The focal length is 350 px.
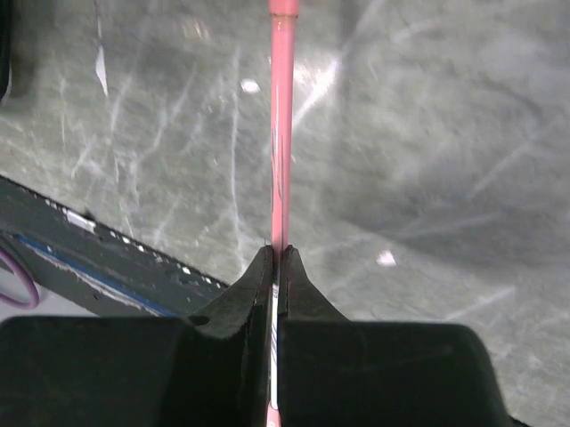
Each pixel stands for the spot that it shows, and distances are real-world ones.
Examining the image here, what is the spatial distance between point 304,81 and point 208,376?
129 millimetres

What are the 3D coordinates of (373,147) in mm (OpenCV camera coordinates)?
(35, -28, 150)

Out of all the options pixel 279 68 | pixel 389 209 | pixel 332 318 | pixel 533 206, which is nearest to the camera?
pixel 332 318

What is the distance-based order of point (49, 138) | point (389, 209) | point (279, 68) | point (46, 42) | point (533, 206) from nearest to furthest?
1. point (279, 68)
2. point (533, 206)
3. point (389, 209)
4. point (46, 42)
5. point (49, 138)

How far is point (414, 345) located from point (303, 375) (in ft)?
0.035

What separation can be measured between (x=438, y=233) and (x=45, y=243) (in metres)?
0.313

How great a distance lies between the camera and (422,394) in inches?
1.15

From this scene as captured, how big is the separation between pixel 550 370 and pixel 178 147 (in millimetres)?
225

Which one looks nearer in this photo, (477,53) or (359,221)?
(477,53)

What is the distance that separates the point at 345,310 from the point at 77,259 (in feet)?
0.749

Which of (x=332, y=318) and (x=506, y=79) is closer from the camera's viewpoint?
(x=332, y=318)

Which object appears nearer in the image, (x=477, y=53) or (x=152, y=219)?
(x=477, y=53)

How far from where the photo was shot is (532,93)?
0.119 metres

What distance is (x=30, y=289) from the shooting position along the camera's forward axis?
337 millimetres

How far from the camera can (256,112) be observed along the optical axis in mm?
162

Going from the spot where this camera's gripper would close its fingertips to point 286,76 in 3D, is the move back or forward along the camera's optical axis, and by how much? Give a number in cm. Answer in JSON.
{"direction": "back", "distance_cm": 4.2}

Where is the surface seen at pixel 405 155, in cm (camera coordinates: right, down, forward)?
(4.8, -2.4, 14.7)

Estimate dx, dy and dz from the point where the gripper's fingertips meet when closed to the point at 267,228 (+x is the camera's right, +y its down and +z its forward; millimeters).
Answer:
(-8, -9, 47)

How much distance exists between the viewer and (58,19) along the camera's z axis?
6.93 inches

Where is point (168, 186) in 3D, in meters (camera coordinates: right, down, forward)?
(-0.074, -0.015, 0.209)

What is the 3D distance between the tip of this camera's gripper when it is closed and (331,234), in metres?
0.042

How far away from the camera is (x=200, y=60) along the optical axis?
0.159 meters

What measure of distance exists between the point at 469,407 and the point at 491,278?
15.5cm

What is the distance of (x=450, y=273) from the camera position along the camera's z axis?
0.168 meters

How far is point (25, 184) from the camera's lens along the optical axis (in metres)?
0.266

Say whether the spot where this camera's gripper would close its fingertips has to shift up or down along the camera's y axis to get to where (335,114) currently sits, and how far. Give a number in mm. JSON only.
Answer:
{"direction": "up", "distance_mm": 60}

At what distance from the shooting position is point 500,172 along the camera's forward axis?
136 millimetres
